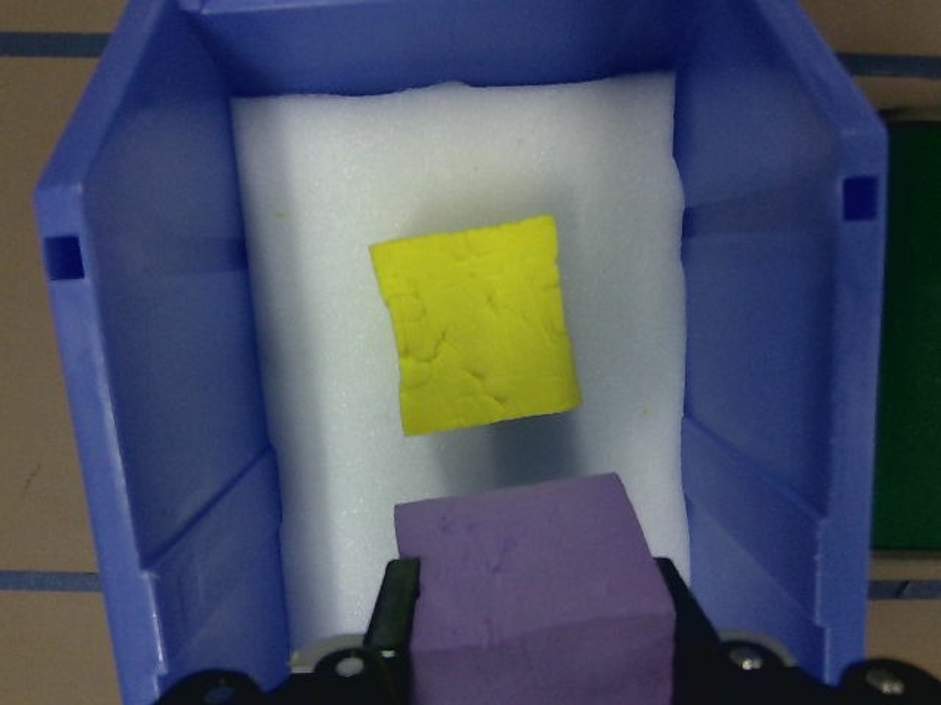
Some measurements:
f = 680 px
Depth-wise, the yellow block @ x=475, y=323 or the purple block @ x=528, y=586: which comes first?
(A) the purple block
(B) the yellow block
(A)
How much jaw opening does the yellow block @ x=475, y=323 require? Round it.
5 centimetres
